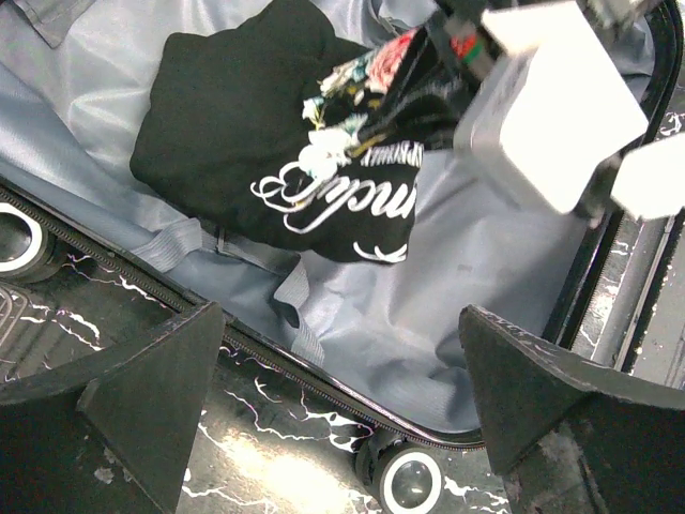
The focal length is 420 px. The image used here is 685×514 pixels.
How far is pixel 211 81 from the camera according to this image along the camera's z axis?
321 mm

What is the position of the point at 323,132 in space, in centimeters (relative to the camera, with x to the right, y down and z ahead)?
(-1.5, -9.3, 30.2)

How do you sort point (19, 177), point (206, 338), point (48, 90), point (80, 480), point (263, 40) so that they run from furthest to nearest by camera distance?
1. point (263, 40)
2. point (48, 90)
3. point (19, 177)
4. point (206, 338)
5. point (80, 480)

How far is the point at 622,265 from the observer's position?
42.8 centimetres

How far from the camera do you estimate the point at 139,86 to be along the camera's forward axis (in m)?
0.34

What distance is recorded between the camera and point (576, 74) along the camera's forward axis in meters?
0.12

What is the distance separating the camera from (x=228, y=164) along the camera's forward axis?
0.31m

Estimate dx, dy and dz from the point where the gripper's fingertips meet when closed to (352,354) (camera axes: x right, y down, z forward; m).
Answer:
(0.008, 0.052, 0.169)

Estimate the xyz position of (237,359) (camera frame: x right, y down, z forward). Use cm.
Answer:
(-8.6, 7.9, 33.5)

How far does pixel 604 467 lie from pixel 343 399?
0.567 feet

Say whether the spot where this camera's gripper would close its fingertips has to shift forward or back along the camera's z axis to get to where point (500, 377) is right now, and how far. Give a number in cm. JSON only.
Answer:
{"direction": "back", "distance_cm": 3.8}

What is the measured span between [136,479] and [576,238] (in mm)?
310

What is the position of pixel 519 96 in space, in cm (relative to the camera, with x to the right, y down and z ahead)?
(5.1, -4.7, 12.0)

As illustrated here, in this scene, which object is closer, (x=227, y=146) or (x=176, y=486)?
(x=176, y=486)

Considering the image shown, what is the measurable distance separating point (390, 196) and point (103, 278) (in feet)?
0.78

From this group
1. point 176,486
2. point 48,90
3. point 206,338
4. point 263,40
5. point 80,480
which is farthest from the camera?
point 263,40

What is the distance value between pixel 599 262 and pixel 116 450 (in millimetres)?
294

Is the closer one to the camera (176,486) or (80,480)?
(80,480)

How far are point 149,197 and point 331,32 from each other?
0.678 feet

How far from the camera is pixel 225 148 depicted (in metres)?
0.31

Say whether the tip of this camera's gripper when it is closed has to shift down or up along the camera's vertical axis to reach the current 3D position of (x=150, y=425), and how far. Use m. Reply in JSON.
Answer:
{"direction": "down", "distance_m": 0.019}

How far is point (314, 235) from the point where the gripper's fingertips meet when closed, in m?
0.12

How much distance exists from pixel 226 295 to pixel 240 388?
8.5 cm

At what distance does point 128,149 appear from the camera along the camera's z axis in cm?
33.2

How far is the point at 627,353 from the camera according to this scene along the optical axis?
0.41 metres

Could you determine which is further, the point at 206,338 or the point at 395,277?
the point at 395,277

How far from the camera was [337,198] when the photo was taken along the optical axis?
0.25 meters
